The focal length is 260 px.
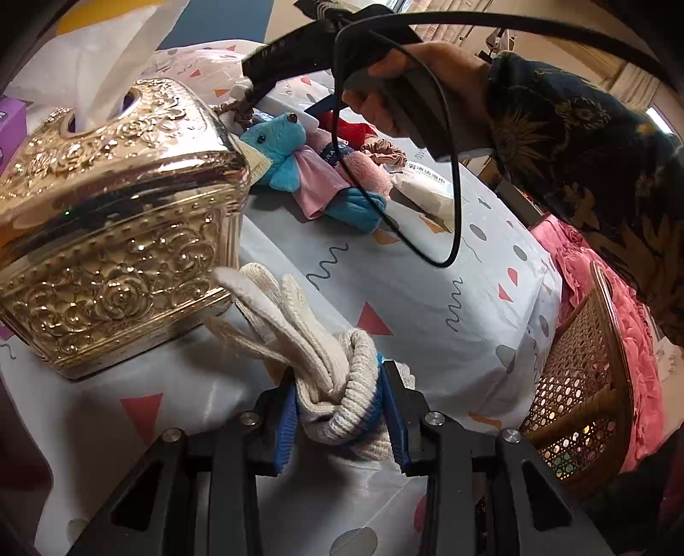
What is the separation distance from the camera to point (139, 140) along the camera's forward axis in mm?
68

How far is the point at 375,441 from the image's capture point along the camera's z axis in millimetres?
100

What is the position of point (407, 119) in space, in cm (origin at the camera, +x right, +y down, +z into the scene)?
(4.9, -12.8, 15.3)

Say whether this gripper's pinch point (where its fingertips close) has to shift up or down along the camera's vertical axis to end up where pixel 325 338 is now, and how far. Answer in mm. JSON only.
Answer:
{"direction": "up", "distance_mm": 18}

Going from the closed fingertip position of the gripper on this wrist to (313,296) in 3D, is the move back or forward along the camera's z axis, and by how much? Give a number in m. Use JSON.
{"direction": "forward", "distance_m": 0.049}

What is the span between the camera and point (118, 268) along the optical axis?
0.07 m

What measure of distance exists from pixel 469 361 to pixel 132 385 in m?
0.24

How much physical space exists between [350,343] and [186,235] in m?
0.09

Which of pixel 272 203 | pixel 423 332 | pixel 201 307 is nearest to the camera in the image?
pixel 201 307

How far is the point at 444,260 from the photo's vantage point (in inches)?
10.45

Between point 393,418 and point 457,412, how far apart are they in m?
0.12

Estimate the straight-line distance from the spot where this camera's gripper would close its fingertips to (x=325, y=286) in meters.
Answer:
0.08

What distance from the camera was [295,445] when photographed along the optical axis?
0.400 feet

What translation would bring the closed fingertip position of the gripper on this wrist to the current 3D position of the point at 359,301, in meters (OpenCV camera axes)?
(0.015, -0.033, 0.066)

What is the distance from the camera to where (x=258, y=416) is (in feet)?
0.24

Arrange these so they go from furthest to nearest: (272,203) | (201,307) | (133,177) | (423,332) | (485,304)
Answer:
(485,304)
(272,203)
(423,332)
(201,307)
(133,177)

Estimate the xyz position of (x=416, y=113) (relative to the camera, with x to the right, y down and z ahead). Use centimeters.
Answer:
(5.3, -12.7, 14.3)

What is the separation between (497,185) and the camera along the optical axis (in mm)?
2136

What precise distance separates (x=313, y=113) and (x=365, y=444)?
0.34 m

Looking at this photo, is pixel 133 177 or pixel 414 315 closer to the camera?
pixel 133 177

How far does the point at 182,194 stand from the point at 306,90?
514mm

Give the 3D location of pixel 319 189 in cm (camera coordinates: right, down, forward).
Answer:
(-1.7, -9.5, 21.6)

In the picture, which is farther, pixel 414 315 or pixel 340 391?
pixel 414 315

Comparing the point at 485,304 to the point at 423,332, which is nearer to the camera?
the point at 423,332

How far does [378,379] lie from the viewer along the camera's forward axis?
0.11 metres

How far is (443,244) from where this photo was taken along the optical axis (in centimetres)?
28.2

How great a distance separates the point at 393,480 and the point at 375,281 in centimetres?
14.8
